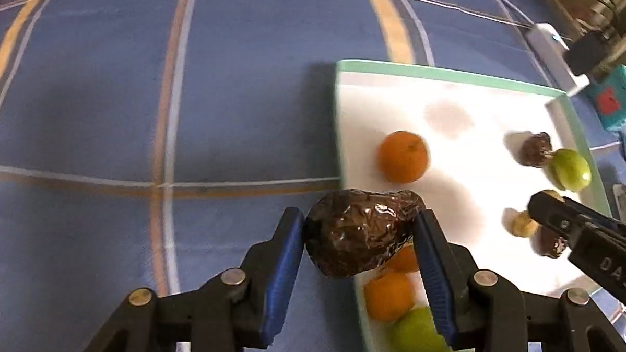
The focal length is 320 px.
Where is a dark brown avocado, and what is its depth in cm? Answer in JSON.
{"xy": [358, 237], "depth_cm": 10.3}
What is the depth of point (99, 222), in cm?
15.9
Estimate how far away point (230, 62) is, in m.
0.25
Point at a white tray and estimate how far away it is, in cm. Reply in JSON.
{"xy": [455, 98], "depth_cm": 30.1}
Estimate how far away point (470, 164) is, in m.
0.27
